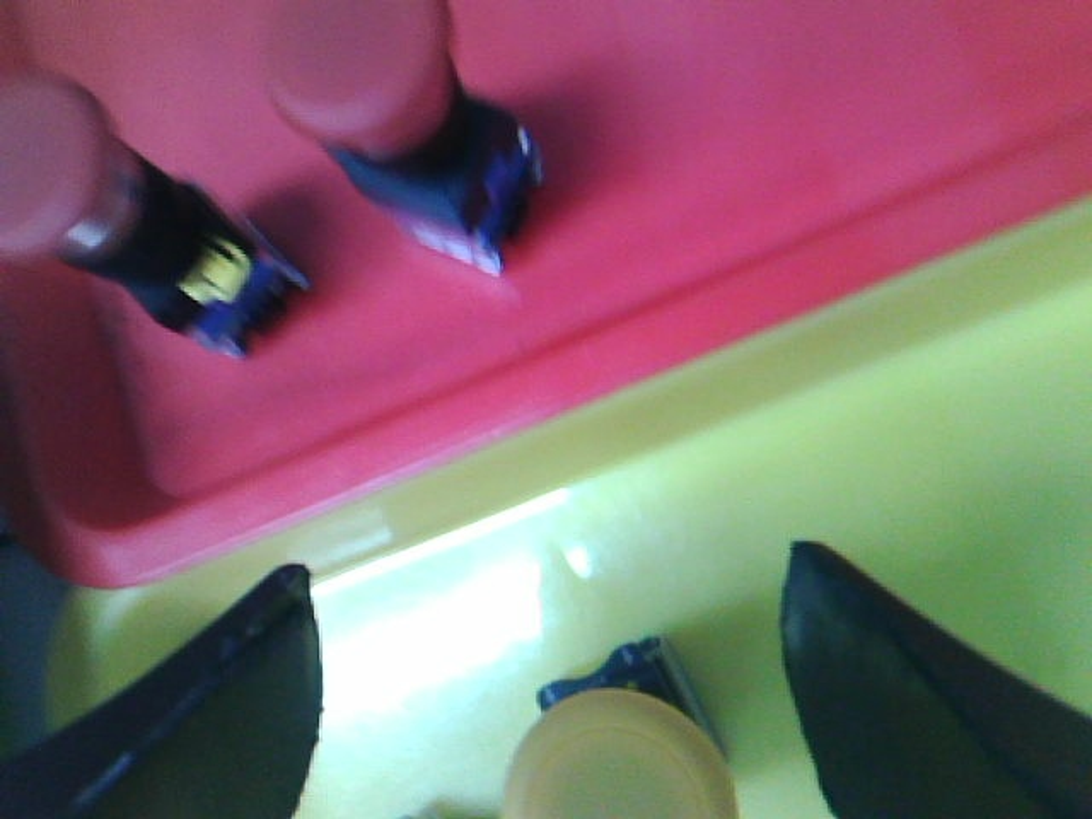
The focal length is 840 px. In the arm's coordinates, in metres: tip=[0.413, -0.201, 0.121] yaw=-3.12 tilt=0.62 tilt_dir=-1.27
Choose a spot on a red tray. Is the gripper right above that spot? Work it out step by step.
Red tray: pixel (756, 161)
Where the gripper would land: (637, 607)
Gap right in the picture ≈ 0.038 m
Gap up in the picture ≈ 0.115 m
Picture right, in the arm's axes = (cos(yaw), sin(yaw)) = (cos(-3.12), sin(-3.12)) = (-1.000, -0.022)
Picture up, in the arm's axes = (-sin(yaw), cos(yaw)) = (0.022, -1.000)
Move = gap right × picture right + gap up × picture up = 0.038 × (-1.000, -0.022) + 0.115 × (0.022, -1.000) = (-0.035, -0.116) m
Goal = tip + move = (0.413, -0.201) + (-0.035, -0.116) = (0.378, -0.317) m
Length of the move = √((-0.035)² + (-0.116)²) = 0.121 m
Lined up (within 0.02 m)? 0.121 ≥ 0.02, so no
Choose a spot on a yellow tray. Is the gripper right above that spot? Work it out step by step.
Yellow tray: pixel (908, 427)
Where the gripper would land: (637, 607)
Gap right in the picture ≈ 0.069 m
Gap up in the picture ≈ 0.043 m
Picture right, in the arm's axes = (cos(yaw), sin(yaw)) = (cos(-3.12), sin(-3.12)) = (-1.000, -0.022)
Picture up, in the arm's axes = (-sin(yaw), cos(yaw)) = (0.022, -1.000)
Move = gap right × picture right + gap up × picture up = 0.069 × (-1.000, -0.022) + 0.043 × (0.022, -1.000) = (-0.068, -0.045) m
Goal = tip + move = (0.413, -0.201) + (-0.068, -0.045) = (0.345, -0.246) m
Length of the move = √((-0.068)² + (-0.045)²) = 0.082 m
Lined up (within 0.02 m)? 0.082 ≥ 0.02, so no
